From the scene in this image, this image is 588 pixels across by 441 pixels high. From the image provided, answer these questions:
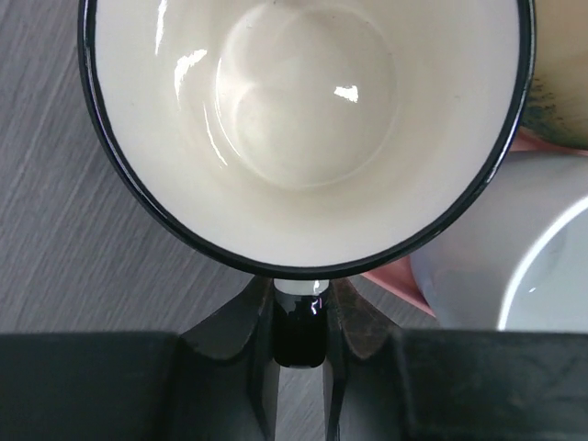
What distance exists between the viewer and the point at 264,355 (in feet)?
0.266

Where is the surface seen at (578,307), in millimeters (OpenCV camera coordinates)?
(124, 38, 168)

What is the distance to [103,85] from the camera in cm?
8.4

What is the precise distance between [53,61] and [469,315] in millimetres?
188

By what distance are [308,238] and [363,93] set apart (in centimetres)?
4.7

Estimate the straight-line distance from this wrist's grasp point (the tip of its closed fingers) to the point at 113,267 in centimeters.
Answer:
9.9

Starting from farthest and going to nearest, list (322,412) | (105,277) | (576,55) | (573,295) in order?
(322,412), (105,277), (573,295), (576,55)

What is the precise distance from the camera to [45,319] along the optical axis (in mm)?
198

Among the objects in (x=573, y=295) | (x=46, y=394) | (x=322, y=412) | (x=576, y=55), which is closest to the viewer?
(x=46, y=394)

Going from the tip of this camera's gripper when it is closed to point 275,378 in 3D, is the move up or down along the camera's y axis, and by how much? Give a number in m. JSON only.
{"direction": "down", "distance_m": 0.023}

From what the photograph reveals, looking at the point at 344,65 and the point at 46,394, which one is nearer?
the point at 46,394

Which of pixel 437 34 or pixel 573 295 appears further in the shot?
pixel 573 295

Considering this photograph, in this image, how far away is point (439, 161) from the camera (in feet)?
0.310

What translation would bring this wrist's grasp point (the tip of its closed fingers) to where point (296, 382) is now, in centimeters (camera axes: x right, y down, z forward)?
(-0.1, 6.8, 6.1)

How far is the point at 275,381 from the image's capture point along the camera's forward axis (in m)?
0.106

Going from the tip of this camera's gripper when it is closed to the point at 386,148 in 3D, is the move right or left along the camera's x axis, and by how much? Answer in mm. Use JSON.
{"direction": "right", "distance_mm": 24}

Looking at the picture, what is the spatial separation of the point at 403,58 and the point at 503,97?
3.5cm

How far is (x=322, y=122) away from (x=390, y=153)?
22 mm

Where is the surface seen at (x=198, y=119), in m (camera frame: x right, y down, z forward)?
(-0.026, -0.027, 0.109)

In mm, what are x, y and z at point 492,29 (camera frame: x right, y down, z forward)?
(43, -41, 84)

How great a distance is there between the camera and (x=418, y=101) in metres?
0.106

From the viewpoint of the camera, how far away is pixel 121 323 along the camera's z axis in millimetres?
200

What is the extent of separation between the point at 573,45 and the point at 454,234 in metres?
0.062

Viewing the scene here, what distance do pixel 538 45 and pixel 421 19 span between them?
0.036 meters

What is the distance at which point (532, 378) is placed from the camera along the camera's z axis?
0.101 ft

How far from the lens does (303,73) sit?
11.5cm

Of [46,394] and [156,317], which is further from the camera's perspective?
[156,317]
